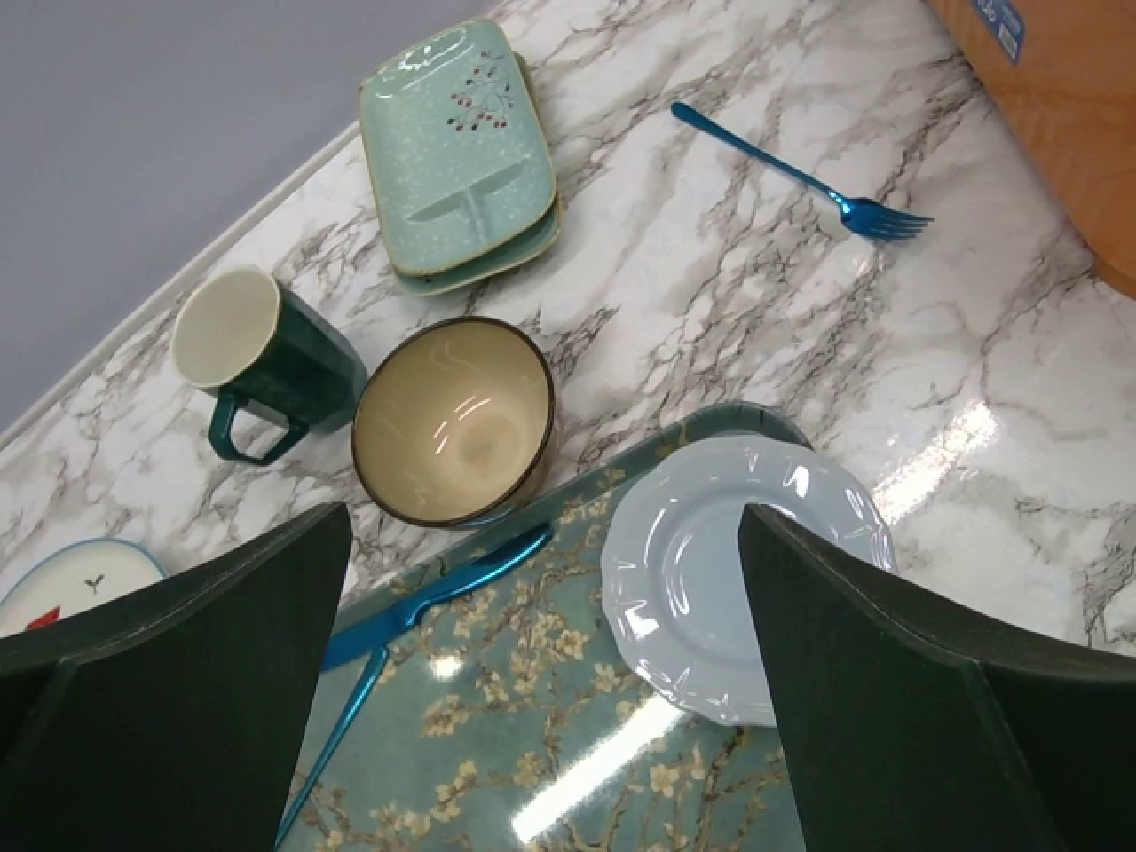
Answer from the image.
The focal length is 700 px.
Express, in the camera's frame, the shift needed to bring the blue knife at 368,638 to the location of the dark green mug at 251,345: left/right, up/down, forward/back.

left: 6.5 centimetres, then up: 18.0 centimetres, then back: 1.8 centimetres

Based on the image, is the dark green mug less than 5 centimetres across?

no

